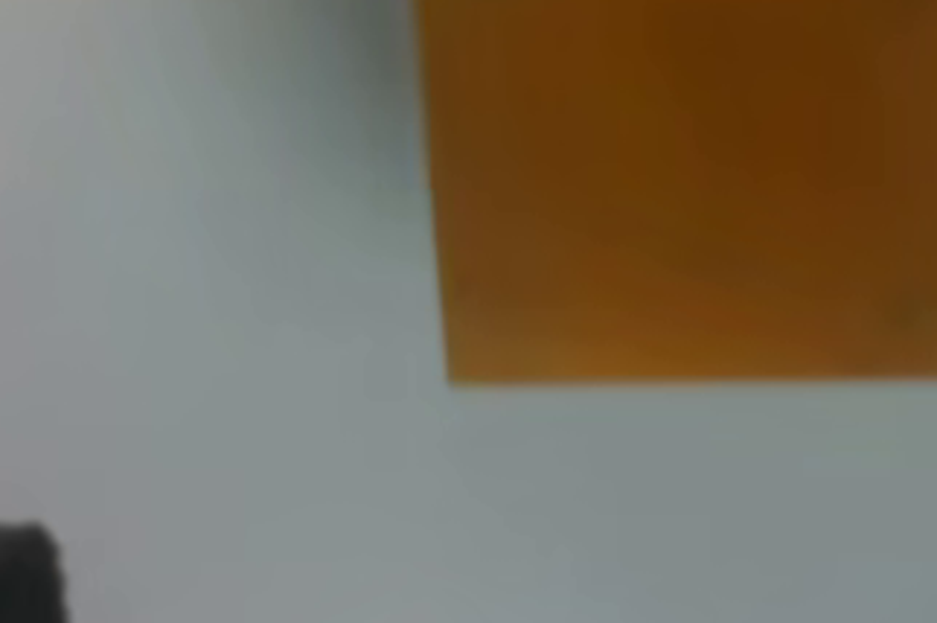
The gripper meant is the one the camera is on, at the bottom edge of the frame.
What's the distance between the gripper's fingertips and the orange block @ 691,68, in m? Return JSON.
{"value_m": 0.037}
